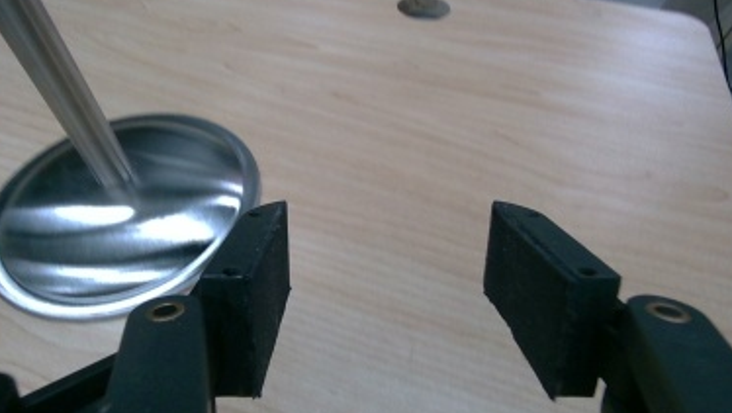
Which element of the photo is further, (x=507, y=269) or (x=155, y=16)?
(x=155, y=16)

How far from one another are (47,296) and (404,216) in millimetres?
180

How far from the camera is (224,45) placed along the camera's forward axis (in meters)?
0.341

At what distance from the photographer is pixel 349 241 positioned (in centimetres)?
22.5

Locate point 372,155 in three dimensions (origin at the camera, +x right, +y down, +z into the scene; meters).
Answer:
(0.004, -0.032, 0.267)

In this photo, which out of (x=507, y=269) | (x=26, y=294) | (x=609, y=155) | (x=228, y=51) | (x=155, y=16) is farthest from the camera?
(x=155, y=16)

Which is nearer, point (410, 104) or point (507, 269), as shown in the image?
point (507, 269)

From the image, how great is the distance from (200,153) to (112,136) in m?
0.052

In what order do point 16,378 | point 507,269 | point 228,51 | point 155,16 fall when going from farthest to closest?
point 155,16
point 228,51
point 16,378
point 507,269

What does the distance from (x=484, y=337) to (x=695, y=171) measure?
18.8cm

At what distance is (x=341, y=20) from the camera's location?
374 mm

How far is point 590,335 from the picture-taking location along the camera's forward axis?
0.074m

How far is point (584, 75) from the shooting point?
33.2 centimetres

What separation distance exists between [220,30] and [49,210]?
209 millimetres

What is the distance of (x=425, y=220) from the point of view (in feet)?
0.774

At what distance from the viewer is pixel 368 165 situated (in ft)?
0.857

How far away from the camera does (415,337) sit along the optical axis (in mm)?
193

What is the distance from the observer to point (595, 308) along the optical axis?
0.238 ft

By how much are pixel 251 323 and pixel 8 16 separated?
0.163 metres

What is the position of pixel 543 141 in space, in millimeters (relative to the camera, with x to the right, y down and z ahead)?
(116, -42, 281)

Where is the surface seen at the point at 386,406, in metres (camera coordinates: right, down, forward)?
(0.008, 0.082, 0.174)

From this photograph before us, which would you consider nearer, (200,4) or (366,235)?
(366,235)

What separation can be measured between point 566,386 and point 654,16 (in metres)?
0.445
